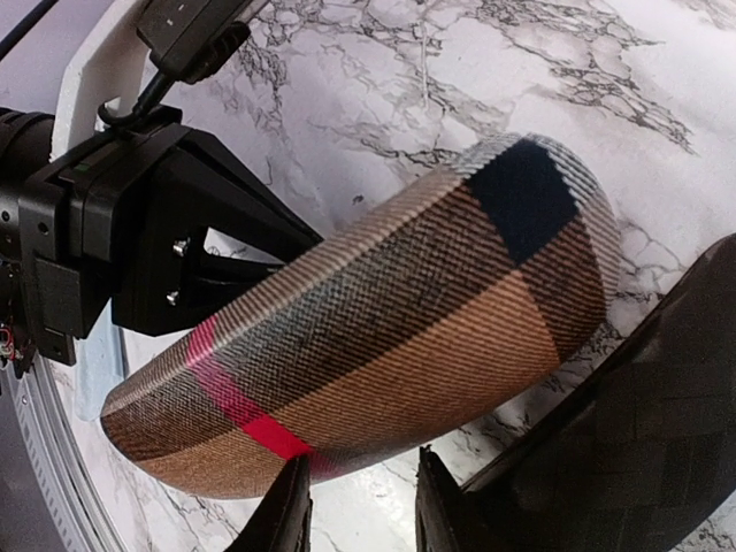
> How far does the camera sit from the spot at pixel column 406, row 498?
13.7 cm
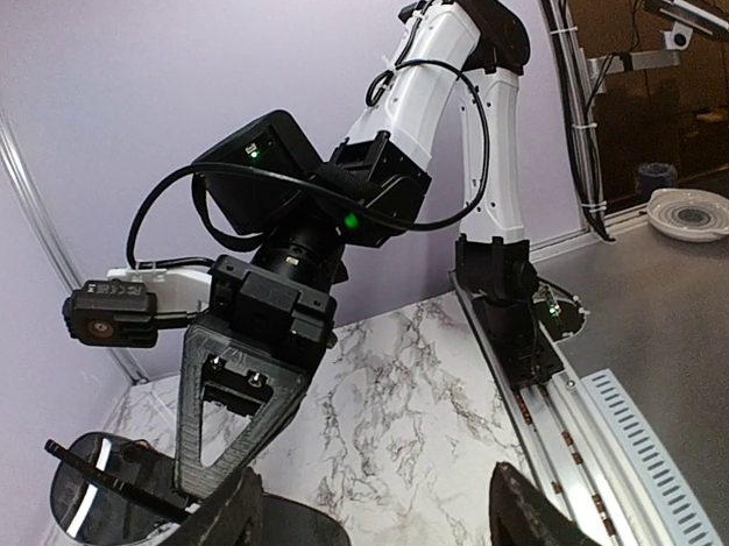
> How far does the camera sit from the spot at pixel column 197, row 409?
16.2 cm
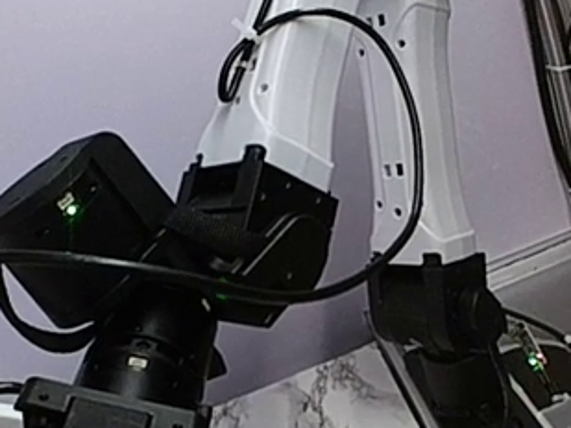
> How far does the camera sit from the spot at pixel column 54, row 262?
22.7 cm
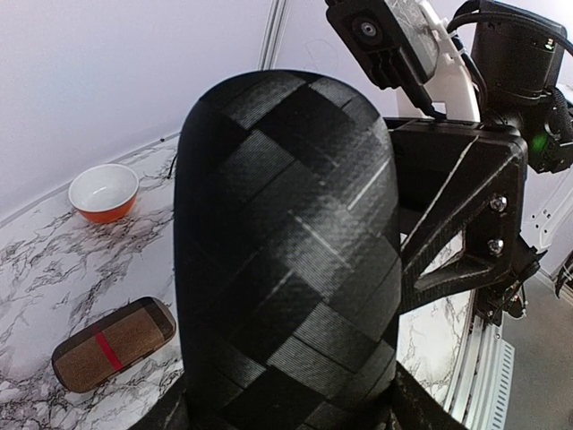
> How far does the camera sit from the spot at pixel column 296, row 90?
6.7 cm
